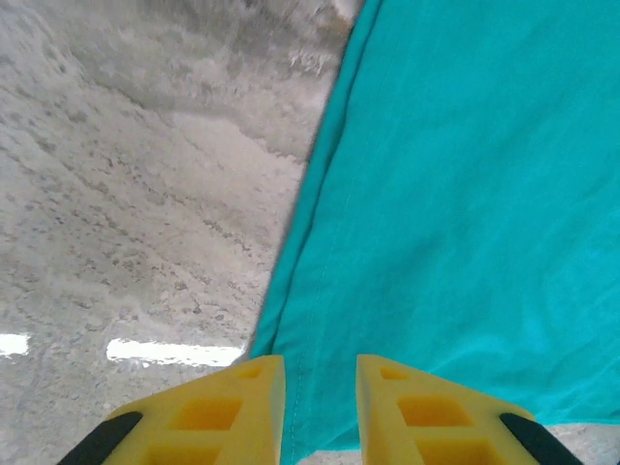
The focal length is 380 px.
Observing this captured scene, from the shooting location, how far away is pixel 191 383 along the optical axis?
7.4 cm

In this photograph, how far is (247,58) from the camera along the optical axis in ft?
0.367

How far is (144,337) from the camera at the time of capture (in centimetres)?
11.8

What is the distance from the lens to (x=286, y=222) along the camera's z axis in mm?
130

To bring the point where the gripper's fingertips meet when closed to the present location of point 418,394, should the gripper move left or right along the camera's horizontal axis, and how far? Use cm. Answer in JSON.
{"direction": "right", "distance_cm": 1.8}

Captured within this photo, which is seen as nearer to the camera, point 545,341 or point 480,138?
point 480,138

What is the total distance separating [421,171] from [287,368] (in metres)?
0.090

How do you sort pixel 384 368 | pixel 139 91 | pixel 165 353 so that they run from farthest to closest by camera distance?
pixel 165 353
pixel 139 91
pixel 384 368

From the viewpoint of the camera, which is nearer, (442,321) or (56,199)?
(56,199)

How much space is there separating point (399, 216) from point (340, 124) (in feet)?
0.141

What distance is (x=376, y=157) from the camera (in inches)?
5.31

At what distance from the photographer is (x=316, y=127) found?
12.7 centimetres

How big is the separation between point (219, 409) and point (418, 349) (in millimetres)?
118

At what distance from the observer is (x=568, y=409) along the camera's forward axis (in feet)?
0.794

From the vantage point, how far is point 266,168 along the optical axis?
12.2 centimetres

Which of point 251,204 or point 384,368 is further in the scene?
point 251,204

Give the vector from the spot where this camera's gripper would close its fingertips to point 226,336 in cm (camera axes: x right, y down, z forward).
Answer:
(-3.2, 0.0, 3.7)

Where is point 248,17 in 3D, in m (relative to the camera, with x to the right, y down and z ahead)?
(-0.019, -0.062, 0.109)

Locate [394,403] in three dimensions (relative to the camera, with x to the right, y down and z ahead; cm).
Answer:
(1.4, 3.0, 6.7)

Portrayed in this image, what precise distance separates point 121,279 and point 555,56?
190 millimetres

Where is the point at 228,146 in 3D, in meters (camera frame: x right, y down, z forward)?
(-0.026, -0.026, 0.115)

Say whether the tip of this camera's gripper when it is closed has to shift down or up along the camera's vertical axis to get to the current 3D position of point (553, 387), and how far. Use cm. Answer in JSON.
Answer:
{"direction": "down", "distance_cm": 5.8}

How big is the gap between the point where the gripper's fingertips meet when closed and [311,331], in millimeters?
49

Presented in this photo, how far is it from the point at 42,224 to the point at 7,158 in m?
0.018

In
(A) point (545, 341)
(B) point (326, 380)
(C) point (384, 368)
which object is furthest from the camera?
(A) point (545, 341)

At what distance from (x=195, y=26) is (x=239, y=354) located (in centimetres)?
10.4

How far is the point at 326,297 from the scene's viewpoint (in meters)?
0.141
